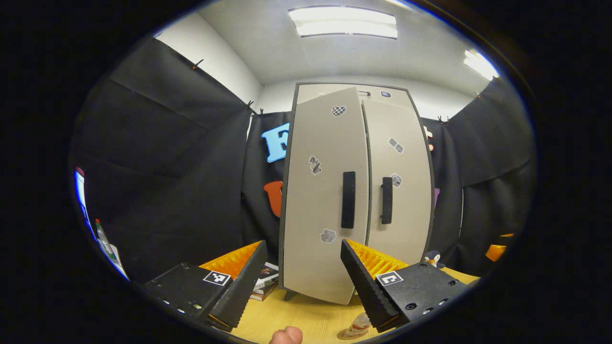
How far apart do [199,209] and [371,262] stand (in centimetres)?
89.2

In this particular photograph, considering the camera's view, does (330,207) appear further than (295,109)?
No

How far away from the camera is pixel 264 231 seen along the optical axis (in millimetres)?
975

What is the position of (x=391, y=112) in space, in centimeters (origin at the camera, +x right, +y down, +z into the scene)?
(28.7, -23.6, 41.7)

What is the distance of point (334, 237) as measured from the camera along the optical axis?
0.363 meters

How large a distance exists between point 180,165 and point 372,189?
870mm

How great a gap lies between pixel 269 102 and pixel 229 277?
2301mm

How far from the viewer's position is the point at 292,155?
1.559ft

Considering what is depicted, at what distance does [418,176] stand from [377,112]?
26.2cm

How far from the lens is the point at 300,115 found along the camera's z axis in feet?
1.664

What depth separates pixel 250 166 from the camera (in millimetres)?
1084

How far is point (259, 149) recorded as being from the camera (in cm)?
112.4

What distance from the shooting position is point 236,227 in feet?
3.015

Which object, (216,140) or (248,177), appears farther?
(248,177)

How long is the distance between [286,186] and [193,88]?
35.93 inches

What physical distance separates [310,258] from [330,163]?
31.3 cm

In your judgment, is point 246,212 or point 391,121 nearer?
point 391,121

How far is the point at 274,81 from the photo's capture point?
6.705ft

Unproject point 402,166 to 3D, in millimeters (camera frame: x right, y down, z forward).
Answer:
(277, -27, 377)

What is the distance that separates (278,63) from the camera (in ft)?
5.476

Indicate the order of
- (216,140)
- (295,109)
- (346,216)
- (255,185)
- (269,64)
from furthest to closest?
(269,64) → (255,185) → (216,140) → (295,109) → (346,216)

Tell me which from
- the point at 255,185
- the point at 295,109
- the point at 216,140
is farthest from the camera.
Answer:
the point at 255,185

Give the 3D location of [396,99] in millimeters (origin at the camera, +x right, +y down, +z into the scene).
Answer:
(376, -356, 483)
